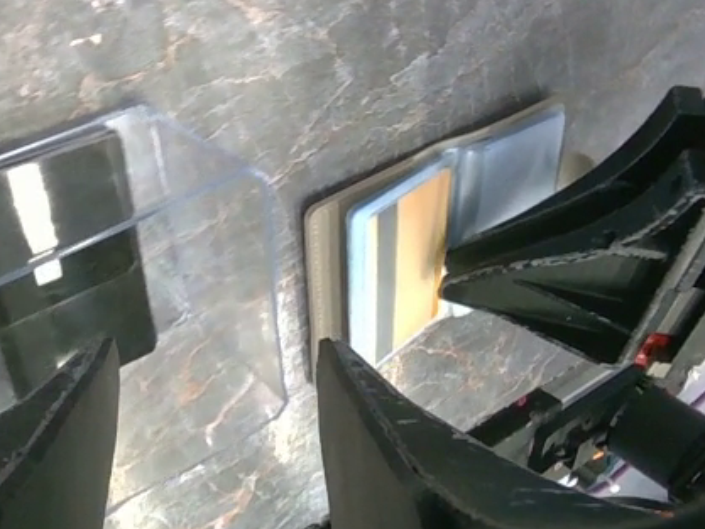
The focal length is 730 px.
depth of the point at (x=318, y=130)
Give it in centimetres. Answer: About 28.1 centimetres.
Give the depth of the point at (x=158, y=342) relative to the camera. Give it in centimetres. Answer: About 27.4 centimetres.
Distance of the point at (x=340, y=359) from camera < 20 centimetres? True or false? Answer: True.
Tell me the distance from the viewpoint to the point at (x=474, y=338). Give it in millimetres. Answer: About 432 millimetres.
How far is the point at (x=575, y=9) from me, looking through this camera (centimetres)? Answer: About 35.4 centimetres.
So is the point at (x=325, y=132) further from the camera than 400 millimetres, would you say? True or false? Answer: False.
